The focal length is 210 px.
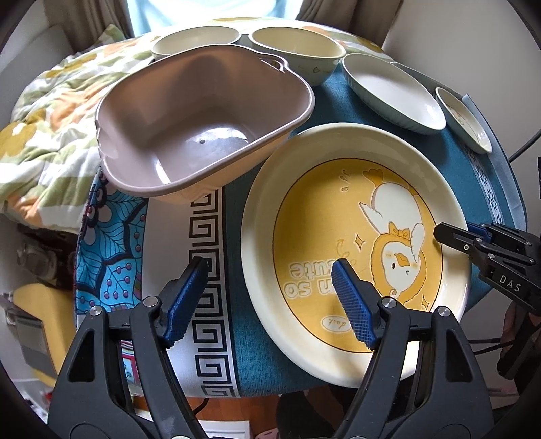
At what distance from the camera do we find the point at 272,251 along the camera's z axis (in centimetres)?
13.3

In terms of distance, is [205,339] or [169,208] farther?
[169,208]

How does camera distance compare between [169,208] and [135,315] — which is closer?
[135,315]

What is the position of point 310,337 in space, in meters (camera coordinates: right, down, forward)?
(0.024, 0.081, 0.109)

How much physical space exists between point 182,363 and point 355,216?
16.5cm

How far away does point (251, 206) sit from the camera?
0.12 m

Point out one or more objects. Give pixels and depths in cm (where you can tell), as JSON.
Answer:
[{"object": "cream bowl", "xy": [298, 51]}, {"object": "small duck dish", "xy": [467, 118]}, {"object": "oval white dish", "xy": [392, 91], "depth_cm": 26.1}, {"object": "pink plastic basin", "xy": [203, 122], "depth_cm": 18.2}, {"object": "floral quilt", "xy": [44, 135]}]

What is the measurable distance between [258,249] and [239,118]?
13.2 cm

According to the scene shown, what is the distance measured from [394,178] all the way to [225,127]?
0.17 meters

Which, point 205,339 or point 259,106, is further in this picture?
point 259,106

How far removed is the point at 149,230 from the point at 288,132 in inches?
4.71

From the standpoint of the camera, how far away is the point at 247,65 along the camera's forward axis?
159mm

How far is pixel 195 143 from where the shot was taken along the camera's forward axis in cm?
17.1

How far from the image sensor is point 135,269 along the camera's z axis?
123mm

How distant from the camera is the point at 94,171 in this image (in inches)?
4.87

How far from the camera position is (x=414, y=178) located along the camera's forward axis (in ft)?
0.54

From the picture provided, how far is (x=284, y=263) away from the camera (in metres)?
0.13

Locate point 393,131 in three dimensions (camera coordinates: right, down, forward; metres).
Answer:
(0.151, -0.094, 0.216)
